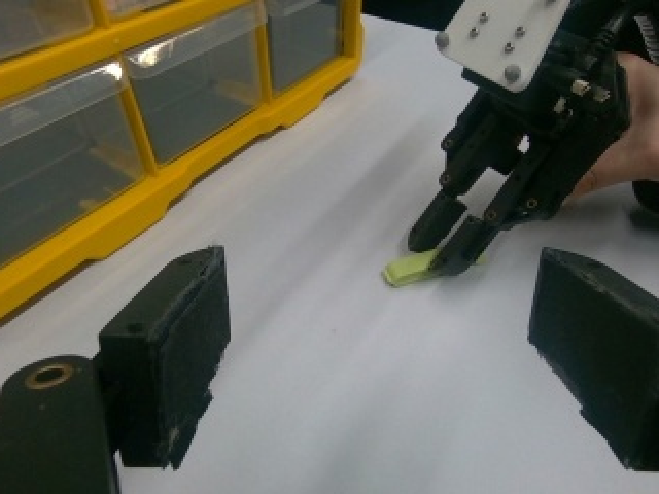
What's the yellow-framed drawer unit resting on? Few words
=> on a white surface
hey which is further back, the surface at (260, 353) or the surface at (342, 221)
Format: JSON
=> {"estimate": "surface at (342, 221)"}
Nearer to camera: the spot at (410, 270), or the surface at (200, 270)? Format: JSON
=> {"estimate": "surface at (200, 270)"}
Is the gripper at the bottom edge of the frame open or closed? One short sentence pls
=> The gripper is open.
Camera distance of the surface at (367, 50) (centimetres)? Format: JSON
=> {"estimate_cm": 51.4}
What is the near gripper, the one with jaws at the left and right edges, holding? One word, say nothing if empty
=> nothing
